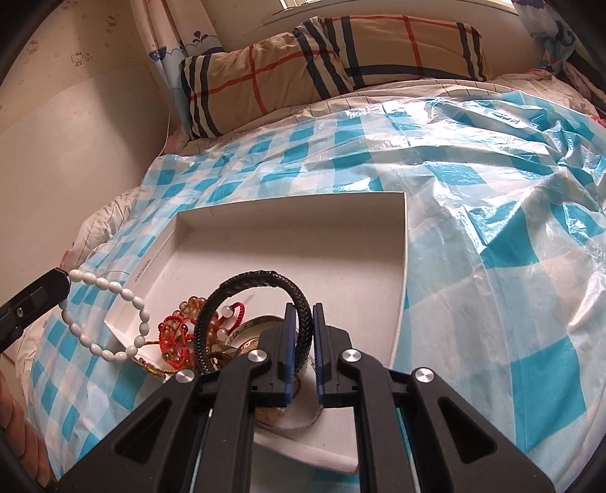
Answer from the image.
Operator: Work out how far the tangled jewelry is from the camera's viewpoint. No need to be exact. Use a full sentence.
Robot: From the lens, the tangled jewelry is about 177 millimeters away.
